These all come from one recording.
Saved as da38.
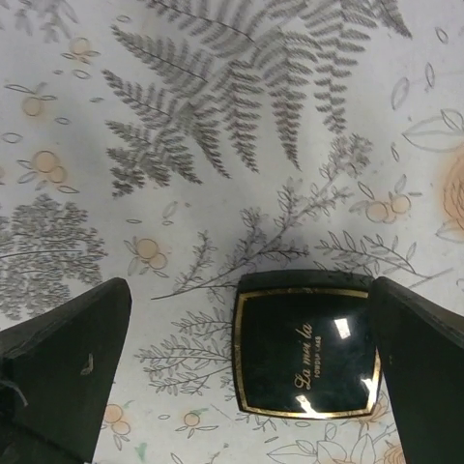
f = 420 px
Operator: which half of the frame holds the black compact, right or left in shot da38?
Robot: right
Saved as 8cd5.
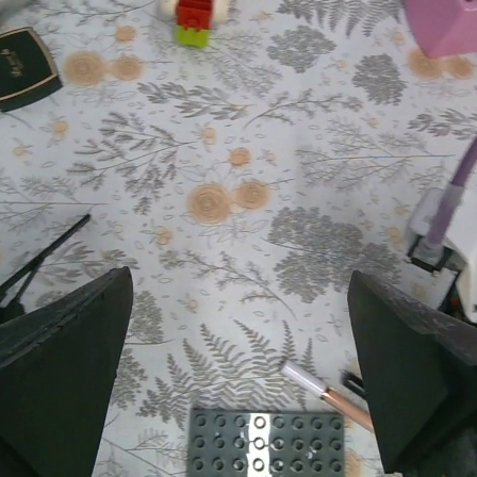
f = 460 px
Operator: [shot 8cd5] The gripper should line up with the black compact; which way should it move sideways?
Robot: left
